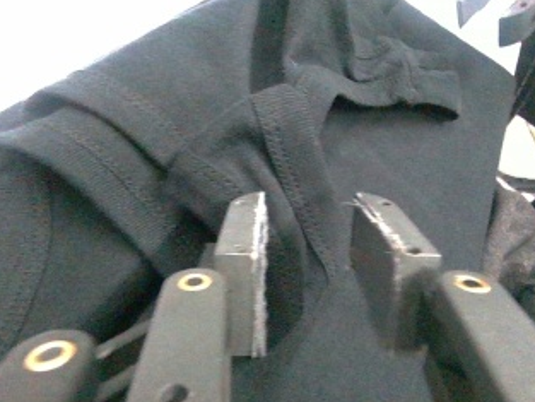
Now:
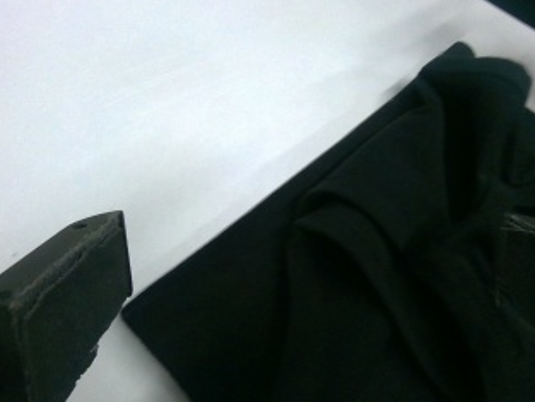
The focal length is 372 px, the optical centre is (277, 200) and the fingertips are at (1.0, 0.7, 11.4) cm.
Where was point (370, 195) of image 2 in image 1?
[115, 94]
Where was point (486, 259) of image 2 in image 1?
[267, 164]
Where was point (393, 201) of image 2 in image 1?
[155, 99]
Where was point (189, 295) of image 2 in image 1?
out of view
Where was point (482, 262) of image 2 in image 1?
[261, 168]
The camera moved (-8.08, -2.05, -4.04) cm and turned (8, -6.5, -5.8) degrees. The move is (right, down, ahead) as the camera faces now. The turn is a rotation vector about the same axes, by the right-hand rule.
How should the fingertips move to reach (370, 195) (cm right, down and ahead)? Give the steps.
Same point in image 1: (115, 94)
Lens distortion: small
Without the rotation = (115, 94) rotated by (-8, 6.5, 5.8) degrees = (175, 139)
Parallax in x = 175 - 370 = -195 px
Pixels from centre = 175 - 277 = -102 px
Depth = (focal length * move right - pixels from centre * move ahead) / parallax = (372 * (-8.08) - (-102) * (-4.04)) / (-195) = (-3005.76 - 412.08) / (-195) = -3417.84 / (-195) = 17.5 cm
Right of the camera = (x - centre x) * depth / focal length = (370 - 277) * 17.5 / 372 = 4.4 cm
Down from the camera = (y - centre y) * depth / focal length = (195 - 200) * 17.5 / 372 = -0.2 cm
From the fingertips = (right, down, depth) - fingertips = (4.4, -0.2, 17.5) - (1.0, 0.7, 11.4) = (3.4, -0.9, 6.1) cm
Between the fingers? no
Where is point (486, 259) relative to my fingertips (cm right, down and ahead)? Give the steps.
Same point in image 1: (267, 164)
Lens distortion: small
Without the rotation = (267, 164) rotated by (-8, 6.5, 5.8) degrees = (310, 217)
Parallax in x = 310 - 486 = -176 px
Pixels from centre = 310 - 277 = 33 px
Depth = (focal length * move right - pixels from centre * move ahead) / parallax = (372 * (-8.08) - 33 * (-4.04)) / (-176) = (-3005.76 - (-133.32)) / (-176) = -2872.44 / (-176) = 16.3 cm
Right of the camera = (x - centre x) * depth / focal length = (486 - 277) * 16.3 / 372 = 9.2 cm
Down from the camera = (y - centre y) * depth / focal length = (259 - 200) * 16.3 / 372 = 2.6 cm
From the fingertips = (right, down, depth) - fingertips = (9.2, 2.6, 16.3) - (1.0, 0.7, 11.4) = (8.2, 1.9, 4.9) cm
Between the fingers? no
